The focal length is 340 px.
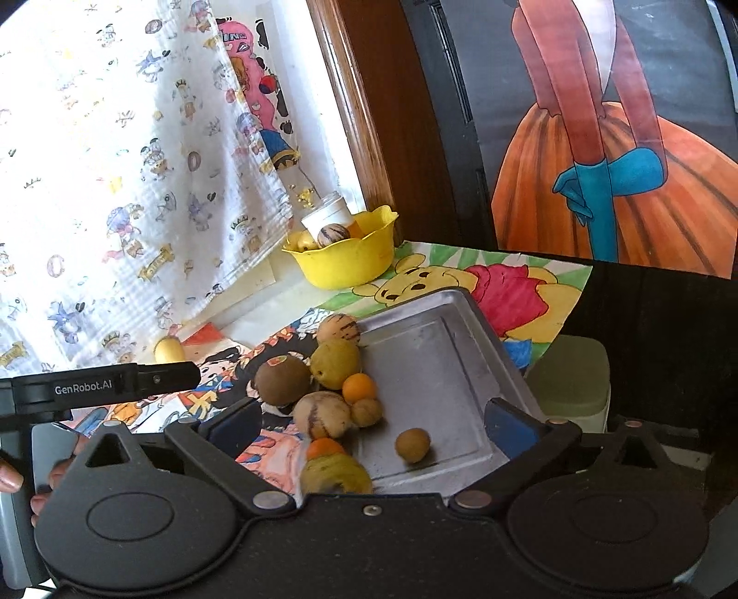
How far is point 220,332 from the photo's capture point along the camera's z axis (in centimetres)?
58.6

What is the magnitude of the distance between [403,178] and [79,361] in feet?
2.30

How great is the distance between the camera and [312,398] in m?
0.29

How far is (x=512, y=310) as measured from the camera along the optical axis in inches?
16.45

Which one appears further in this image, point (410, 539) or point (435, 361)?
point (435, 361)

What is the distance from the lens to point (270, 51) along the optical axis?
53.3 centimetres

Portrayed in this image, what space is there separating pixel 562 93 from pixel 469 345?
22.33 inches

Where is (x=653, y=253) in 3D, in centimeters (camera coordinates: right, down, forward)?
(59.1, -13.7, 53.9)

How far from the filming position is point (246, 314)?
2.089 feet

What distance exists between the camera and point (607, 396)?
562mm

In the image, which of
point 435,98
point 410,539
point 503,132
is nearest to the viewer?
point 410,539

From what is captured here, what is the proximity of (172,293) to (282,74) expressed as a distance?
0.50 m

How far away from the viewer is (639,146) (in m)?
0.45

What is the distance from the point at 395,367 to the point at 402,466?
133 mm

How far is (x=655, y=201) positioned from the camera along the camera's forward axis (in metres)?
0.48

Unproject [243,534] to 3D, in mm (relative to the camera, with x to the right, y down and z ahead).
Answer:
(-21, 36, 46)

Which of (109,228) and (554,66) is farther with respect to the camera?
(554,66)

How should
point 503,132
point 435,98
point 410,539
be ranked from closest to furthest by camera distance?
point 410,539 < point 503,132 < point 435,98

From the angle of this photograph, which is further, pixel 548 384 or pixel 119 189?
pixel 548 384

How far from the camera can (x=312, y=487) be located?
0.20m

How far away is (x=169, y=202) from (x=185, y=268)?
4.59 inches

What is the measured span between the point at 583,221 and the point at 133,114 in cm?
87.2

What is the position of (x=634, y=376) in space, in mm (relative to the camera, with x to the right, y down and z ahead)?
(685, 152, 701)
